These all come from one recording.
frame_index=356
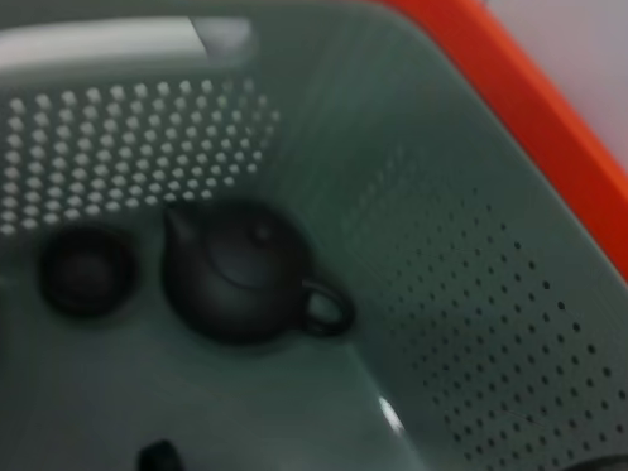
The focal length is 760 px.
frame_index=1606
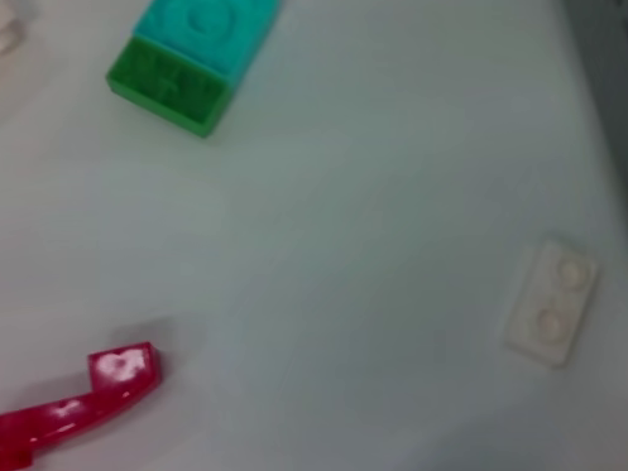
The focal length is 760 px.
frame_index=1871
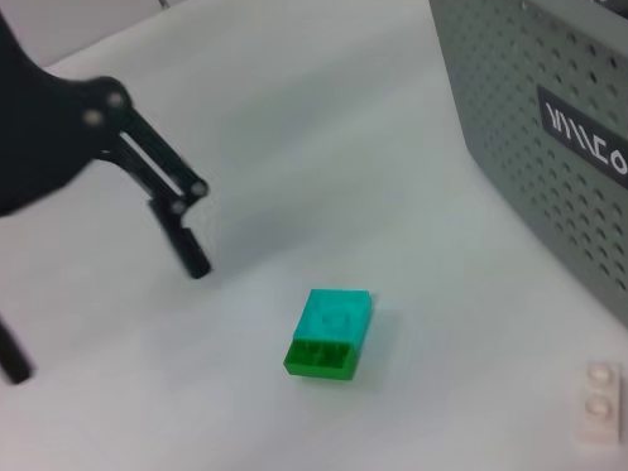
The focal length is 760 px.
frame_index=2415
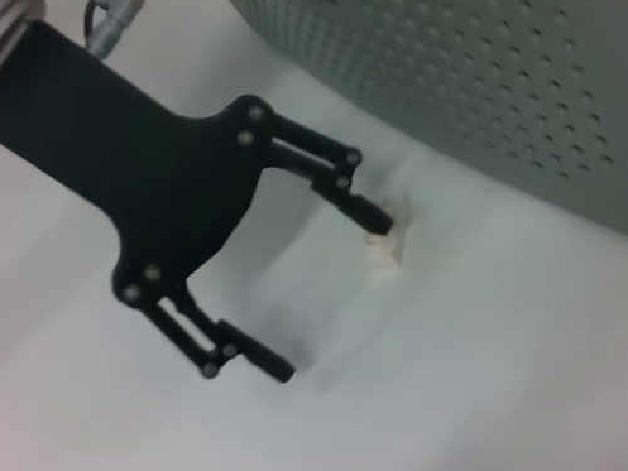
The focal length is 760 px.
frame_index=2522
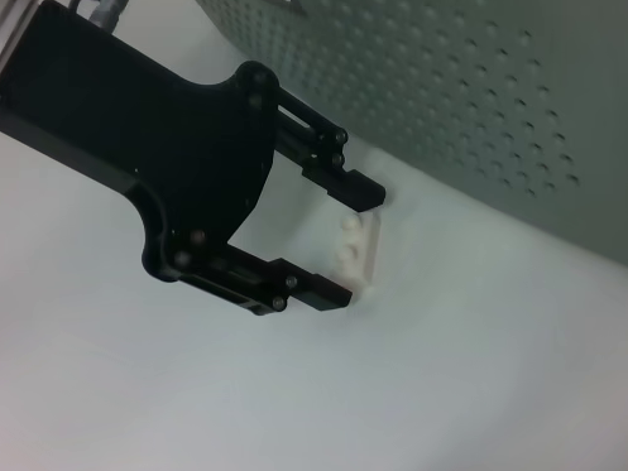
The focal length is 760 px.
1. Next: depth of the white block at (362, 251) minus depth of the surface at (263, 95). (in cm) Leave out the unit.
8.2
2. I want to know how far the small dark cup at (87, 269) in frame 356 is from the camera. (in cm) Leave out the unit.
37.7
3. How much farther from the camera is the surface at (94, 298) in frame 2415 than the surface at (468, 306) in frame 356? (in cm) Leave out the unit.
5.5
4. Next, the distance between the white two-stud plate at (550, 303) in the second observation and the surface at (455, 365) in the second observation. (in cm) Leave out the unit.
3.1
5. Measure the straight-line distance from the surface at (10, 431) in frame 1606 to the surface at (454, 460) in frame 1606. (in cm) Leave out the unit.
11.4
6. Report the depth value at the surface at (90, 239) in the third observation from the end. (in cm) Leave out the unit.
51.9
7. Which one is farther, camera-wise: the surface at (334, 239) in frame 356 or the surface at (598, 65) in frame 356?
surface at (334, 239) in frame 356
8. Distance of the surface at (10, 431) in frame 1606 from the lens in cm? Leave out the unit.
18.9
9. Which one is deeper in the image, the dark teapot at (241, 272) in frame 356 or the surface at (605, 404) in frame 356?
dark teapot at (241, 272) in frame 356
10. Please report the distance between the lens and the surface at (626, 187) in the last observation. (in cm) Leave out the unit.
21.4
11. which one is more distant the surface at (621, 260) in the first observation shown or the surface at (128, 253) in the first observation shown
surface at (128, 253) in the first observation shown
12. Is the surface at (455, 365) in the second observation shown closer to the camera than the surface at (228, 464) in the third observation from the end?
yes
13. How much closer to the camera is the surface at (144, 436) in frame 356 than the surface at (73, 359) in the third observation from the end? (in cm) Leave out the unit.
8.2
